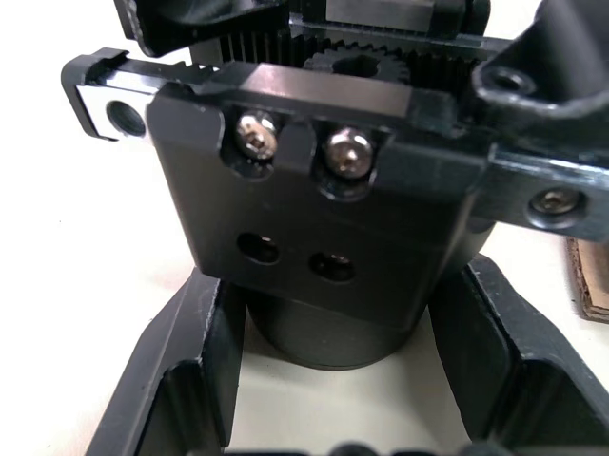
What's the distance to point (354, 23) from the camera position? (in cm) 6.1 cm
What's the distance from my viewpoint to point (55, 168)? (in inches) 5.2 in
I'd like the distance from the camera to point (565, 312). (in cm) 9.5 cm
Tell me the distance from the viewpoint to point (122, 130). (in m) 0.060 m
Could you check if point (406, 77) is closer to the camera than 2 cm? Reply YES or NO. NO
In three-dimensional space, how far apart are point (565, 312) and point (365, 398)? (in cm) 5.8 cm
